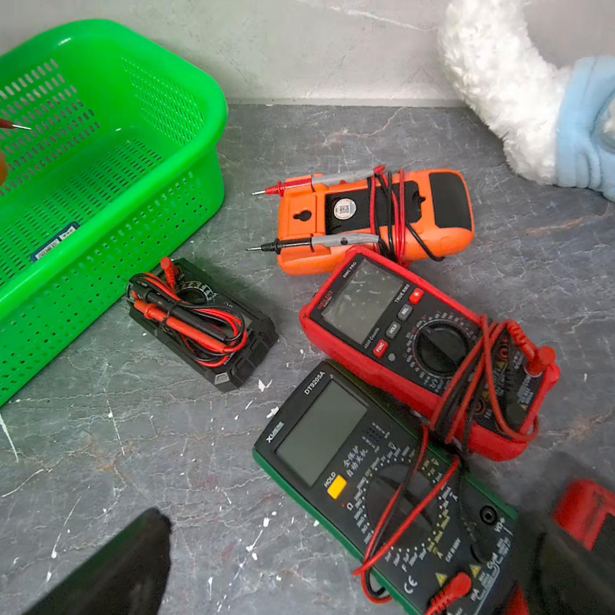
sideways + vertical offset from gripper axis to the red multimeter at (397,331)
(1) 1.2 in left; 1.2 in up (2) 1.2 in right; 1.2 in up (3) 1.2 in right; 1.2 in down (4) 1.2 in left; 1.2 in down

(3) 1.2 in right; 1.2 in down

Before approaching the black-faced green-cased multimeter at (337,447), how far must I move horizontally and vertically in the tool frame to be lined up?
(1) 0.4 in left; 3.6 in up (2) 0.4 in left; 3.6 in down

(2) 0.4 in left; 3.6 in down

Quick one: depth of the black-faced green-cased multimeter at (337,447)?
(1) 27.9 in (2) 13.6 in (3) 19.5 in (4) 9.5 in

(4) 9.5 in

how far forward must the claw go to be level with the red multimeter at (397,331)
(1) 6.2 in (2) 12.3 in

(1) 6.2 in

